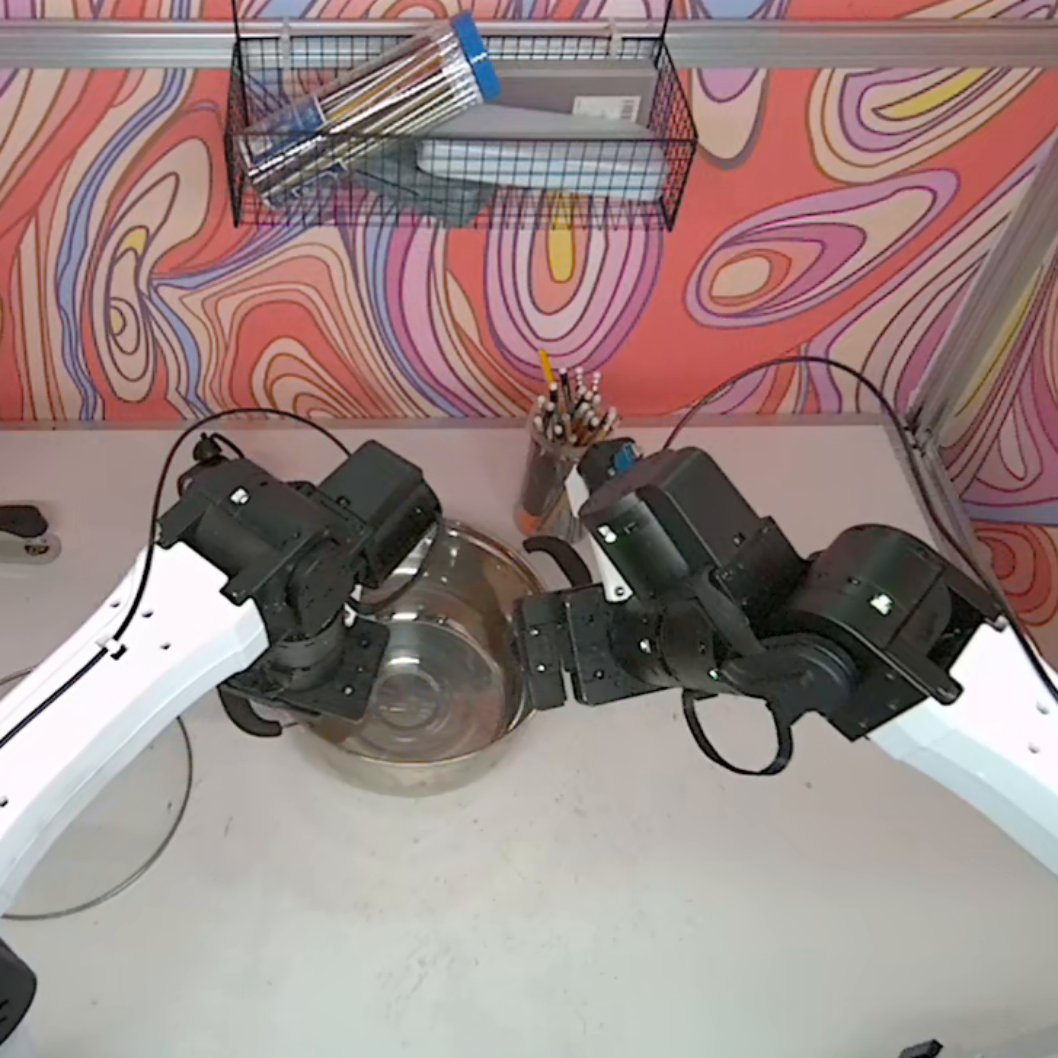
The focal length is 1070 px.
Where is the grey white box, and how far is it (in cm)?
(555, 130), 89.3 cm
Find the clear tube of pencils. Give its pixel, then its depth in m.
(448, 72), 0.788 m
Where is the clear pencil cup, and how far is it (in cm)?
(572, 412), 100.6 cm
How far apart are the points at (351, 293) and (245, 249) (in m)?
0.122
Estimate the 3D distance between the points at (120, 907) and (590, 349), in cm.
75.1
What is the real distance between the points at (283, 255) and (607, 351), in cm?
38.0
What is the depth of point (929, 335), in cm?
118.9
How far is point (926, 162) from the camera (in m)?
1.027
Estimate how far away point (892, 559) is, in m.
0.461
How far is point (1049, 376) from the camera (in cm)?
105.1
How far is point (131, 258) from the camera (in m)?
1.099
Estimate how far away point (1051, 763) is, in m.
0.423
